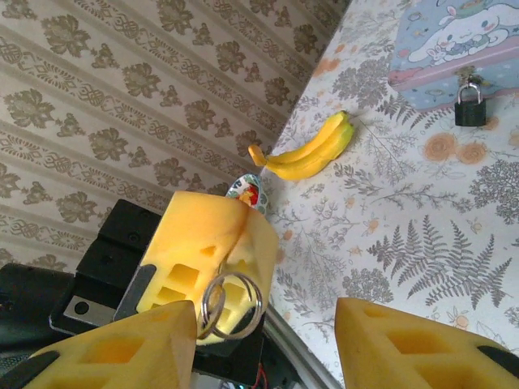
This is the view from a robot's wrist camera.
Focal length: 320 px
The blue tin at [454, 41] lies at roughly 36 centimeters from the camera.
Centering the tool tip on the little padlock at [470, 106] calls for a sideways translation of 24 centimeters to the right.
The side of the gripper that the blue tin at [454, 41] is on is the right.
The approach-axis offset between the TCP and the little padlock at [470, 106] is 30 centimeters.
